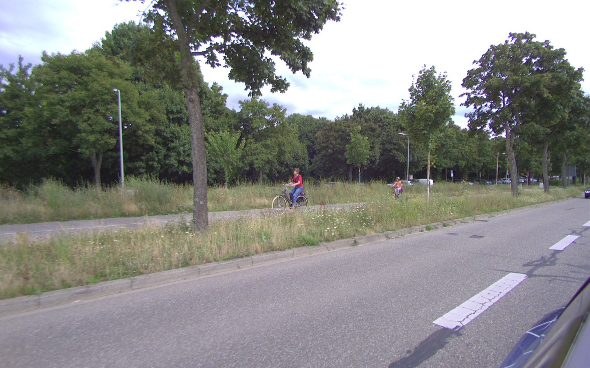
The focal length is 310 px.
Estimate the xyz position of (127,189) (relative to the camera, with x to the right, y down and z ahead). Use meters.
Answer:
(-5.93, 0.31, 11.10)

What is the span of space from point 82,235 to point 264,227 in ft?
12.1

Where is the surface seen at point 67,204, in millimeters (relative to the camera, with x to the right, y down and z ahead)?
(-7141, 727, 9737)

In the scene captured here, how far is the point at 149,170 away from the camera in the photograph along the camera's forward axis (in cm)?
2559

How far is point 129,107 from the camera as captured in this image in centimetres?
2112

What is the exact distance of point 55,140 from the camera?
21623 mm

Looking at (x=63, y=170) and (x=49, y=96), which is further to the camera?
(x=63, y=170)

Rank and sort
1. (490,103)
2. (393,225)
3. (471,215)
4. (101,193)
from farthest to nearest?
(490,103)
(471,215)
(101,193)
(393,225)

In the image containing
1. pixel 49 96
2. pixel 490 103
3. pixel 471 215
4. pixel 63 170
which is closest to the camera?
pixel 471 215

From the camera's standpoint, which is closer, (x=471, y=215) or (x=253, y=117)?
(x=471, y=215)

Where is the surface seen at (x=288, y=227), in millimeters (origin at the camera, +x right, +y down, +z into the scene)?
(-67, 1113, 7475)

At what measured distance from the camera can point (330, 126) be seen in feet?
134

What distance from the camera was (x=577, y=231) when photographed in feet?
30.1

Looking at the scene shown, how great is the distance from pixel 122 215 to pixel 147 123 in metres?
13.9

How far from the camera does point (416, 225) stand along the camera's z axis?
9609 mm

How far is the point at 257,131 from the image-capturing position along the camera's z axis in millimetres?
34313

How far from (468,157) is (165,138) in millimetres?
65870

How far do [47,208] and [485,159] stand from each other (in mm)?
81326

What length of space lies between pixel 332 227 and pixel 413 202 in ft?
20.7

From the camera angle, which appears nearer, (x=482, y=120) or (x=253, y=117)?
(x=482, y=120)

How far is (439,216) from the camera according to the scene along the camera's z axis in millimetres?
11058

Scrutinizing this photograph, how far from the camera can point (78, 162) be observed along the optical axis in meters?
24.7

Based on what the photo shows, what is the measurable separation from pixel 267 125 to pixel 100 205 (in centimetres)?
2386
